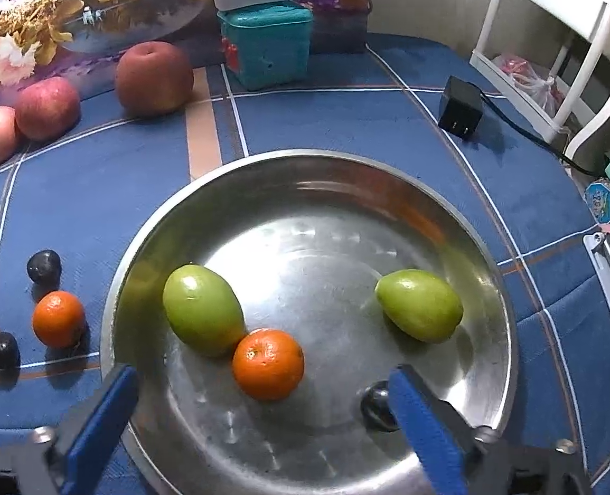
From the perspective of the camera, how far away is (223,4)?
0.232 meters

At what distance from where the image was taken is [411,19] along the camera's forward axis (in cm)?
42.0

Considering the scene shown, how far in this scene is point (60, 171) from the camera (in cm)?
23.4

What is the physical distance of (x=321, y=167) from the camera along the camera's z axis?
8.52 inches

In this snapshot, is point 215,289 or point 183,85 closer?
point 215,289

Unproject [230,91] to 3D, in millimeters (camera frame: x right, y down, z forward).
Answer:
(-73, -165, 304)

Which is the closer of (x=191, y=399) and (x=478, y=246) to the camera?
(x=191, y=399)

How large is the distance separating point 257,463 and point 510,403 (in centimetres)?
14.5

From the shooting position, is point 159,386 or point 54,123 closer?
point 159,386

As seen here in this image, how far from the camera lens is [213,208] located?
0.201 m

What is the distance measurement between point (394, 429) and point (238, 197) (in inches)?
6.69

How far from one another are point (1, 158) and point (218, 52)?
0.285 metres

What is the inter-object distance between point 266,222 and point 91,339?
0.140 m

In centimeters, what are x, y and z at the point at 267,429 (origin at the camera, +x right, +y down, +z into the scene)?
(-1.8, 9.8, 15.4)

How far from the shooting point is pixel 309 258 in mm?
210

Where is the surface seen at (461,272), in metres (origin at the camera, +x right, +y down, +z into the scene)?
(0.104, 0.014, 0.197)

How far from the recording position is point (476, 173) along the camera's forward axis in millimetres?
274

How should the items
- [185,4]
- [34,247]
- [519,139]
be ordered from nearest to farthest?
[34,247] → [185,4] → [519,139]

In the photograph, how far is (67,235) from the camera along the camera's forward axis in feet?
0.662

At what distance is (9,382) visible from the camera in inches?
5.46

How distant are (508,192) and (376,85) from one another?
0.596ft

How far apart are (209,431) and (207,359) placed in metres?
0.042

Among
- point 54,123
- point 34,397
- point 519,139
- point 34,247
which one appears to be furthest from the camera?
point 519,139
